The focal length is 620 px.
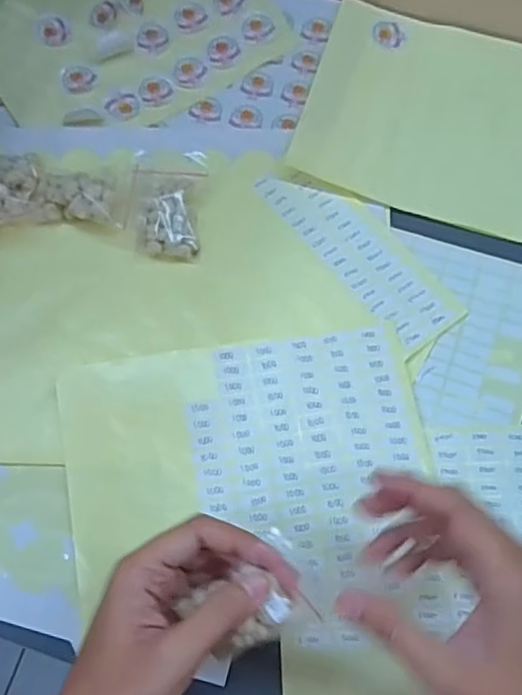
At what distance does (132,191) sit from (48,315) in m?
0.098

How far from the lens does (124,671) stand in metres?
0.236

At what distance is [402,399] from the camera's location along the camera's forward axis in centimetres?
37.4

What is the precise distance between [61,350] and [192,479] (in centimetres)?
11.2

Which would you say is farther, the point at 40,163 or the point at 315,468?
the point at 40,163

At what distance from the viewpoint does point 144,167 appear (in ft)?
1.385

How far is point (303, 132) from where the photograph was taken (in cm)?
45.3

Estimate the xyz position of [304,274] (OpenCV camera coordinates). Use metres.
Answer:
(0.027, -0.044, 0.411)

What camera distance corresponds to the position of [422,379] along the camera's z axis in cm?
38.5

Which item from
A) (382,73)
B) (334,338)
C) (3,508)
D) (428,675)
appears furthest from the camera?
(382,73)

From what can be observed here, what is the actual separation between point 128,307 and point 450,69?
0.969ft

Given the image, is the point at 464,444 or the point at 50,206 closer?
the point at 464,444

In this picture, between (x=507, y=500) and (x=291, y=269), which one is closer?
(x=507, y=500)

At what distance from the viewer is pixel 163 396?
36.6 cm

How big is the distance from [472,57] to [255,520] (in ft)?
1.241

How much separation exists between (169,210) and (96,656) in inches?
10.69

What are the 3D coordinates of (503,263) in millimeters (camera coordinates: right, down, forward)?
(156, -51, 419)

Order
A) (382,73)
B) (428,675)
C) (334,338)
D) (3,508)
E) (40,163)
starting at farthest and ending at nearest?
(382,73) → (40,163) → (334,338) → (3,508) → (428,675)

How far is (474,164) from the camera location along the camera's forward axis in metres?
0.452

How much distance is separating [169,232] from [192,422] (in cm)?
12.8

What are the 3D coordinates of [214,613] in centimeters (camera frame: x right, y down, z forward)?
(-1.9, 11.0, 24.2)

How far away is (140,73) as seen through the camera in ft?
1.565

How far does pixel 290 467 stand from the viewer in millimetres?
355
